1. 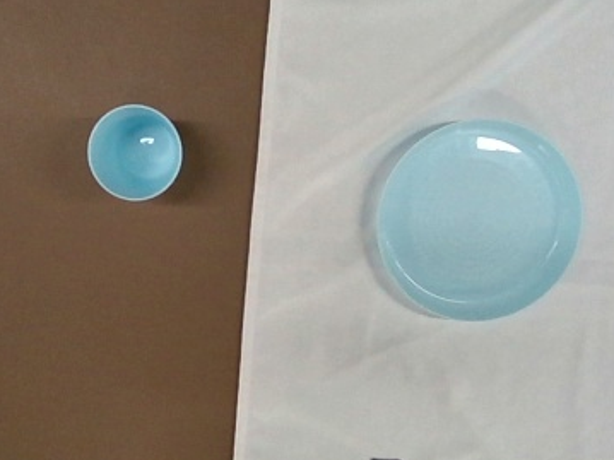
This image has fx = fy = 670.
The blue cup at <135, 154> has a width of 8.4 centimeters.
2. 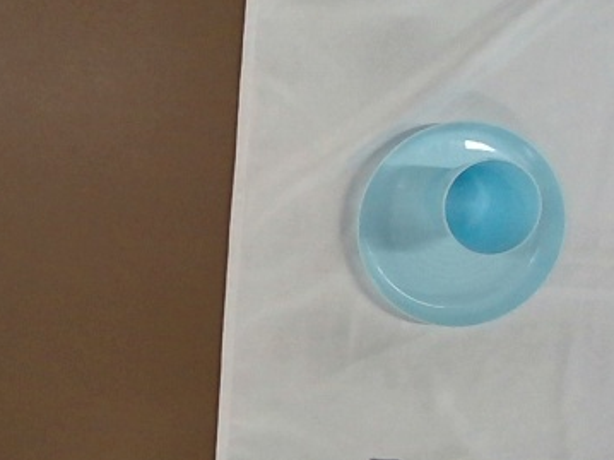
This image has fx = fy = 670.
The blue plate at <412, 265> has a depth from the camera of 60.6 centimeters.
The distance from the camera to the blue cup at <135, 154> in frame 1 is 61.1 centimeters.
